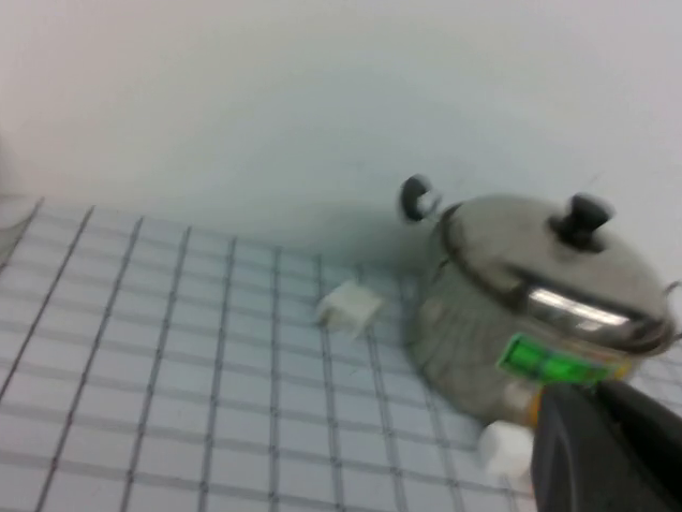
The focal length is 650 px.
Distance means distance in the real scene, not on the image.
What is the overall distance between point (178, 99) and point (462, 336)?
0.34 meters

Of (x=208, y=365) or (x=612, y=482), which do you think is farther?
(x=208, y=365)

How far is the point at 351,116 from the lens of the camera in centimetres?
64.5

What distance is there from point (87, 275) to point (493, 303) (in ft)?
1.14

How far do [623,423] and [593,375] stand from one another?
1.525 ft

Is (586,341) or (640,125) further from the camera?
(640,125)

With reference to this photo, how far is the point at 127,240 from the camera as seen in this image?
626 mm

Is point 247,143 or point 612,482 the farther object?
point 247,143

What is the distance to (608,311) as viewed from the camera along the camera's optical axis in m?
0.51

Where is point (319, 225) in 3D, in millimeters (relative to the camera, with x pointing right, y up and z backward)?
(-24, 33, -707)

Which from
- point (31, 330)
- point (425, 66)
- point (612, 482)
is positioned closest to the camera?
point (612, 482)

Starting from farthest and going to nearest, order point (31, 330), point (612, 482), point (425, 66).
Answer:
point (425, 66) > point (31, 330) > point (612, 482)

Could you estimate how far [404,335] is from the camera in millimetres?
640

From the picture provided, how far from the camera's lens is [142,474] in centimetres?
41.6

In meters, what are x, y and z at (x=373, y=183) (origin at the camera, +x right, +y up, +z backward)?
(0.035, 0.077, -0.687)

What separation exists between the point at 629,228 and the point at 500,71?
0.26 meters

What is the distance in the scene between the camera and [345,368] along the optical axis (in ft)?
1.87

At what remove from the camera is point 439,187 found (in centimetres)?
69.9

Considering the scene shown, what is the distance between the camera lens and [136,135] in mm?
625

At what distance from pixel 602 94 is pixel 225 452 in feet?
1.64

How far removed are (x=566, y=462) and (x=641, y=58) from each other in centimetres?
64.9

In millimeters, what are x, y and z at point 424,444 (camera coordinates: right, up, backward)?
(67, -153, -524)

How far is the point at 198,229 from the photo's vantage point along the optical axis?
0.69 meters
